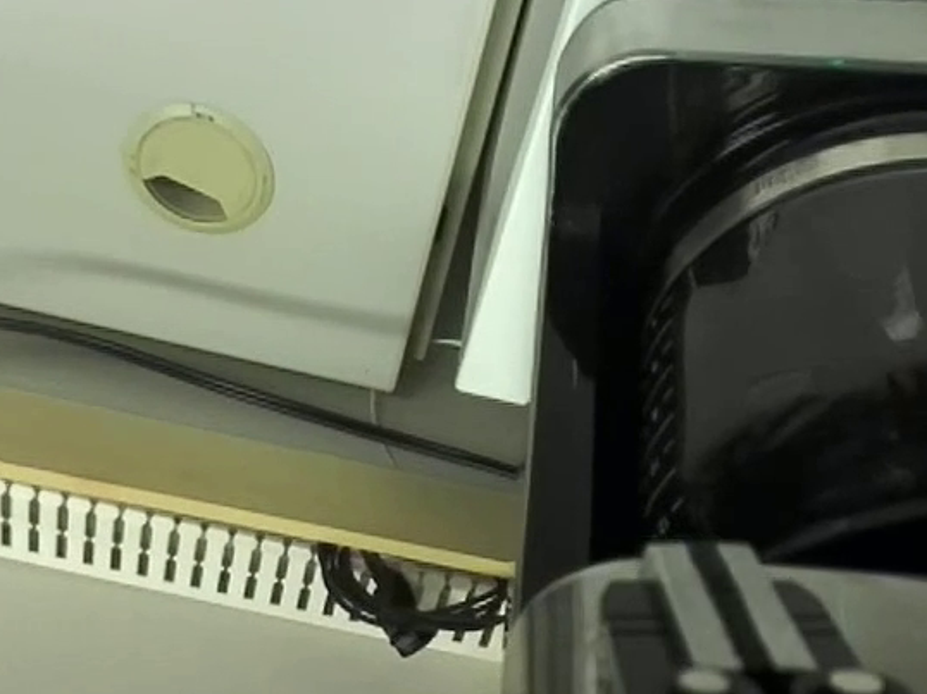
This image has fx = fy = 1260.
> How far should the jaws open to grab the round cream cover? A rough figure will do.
3 inches.
